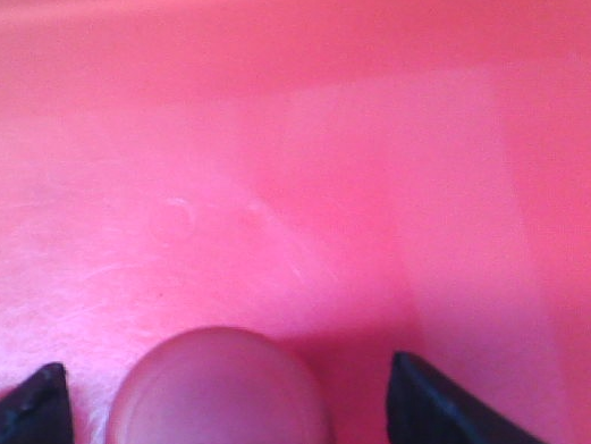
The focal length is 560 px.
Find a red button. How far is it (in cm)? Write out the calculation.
Location: (220, 443)
Opposite edges: (107, 430), (331, 430)
Span in the image = 331 - 107 = 224 px
Actual span ~ 3.7 cm
Distance = focal length * actual span / span in the image = 560 * 3.7 / 224 = 9.2 cm
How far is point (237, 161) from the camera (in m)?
0.185
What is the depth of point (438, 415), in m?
0.093
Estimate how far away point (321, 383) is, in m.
0.166
